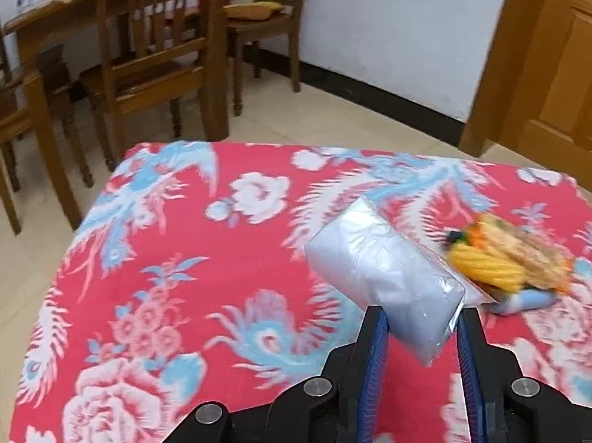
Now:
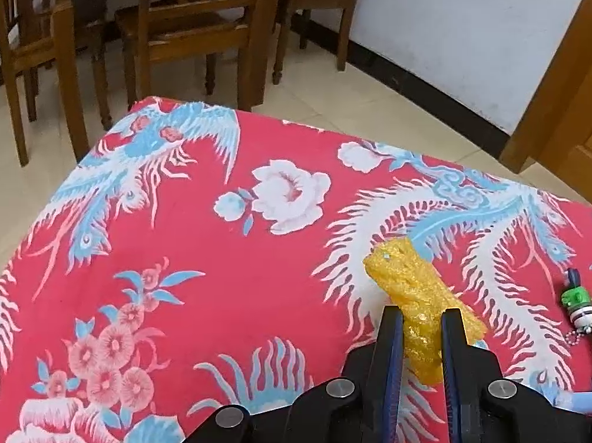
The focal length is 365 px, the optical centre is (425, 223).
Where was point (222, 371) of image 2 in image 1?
[227, 316]
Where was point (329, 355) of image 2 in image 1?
[300, 293]
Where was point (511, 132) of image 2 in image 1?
[465, 119]
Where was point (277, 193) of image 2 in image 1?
[251, 196]
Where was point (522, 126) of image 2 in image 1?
[474, 111]
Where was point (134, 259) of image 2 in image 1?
[153, 257]
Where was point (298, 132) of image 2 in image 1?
[261, 150]
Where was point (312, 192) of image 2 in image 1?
[276, 190]
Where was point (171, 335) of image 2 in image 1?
[189, 300]
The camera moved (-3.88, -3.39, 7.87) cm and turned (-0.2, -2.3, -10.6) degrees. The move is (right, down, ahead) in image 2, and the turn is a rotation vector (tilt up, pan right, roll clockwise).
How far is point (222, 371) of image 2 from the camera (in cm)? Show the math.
Same point in image 1: (227, 316)
Lens distortion: too large to triangulate
Depth: about 14.7 cm
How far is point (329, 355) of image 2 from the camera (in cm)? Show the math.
Same point in image 1: (300, 293)
Lens distortion: too large to triangulate
Depth: about 17.6 cm
